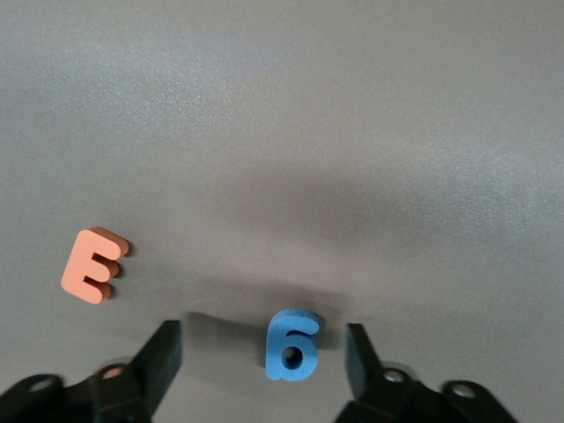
Query: The spot at pixel x=127, y=192 — depth?
Result: 15.1 centimeters
Query: The spot at pixel x=129, y=70 — depth?
Result: 14.2 centimeters
Query: The spot at pixel x=488, y=117 — depth?
Result: 14.1 centimeters
Query: The spot at pixel x=342, y=405 — depth?
Result: 16.7 centimeters
Query: The spot at pixel x=229, y=159 — depth?
Result: 14.7 centimeters
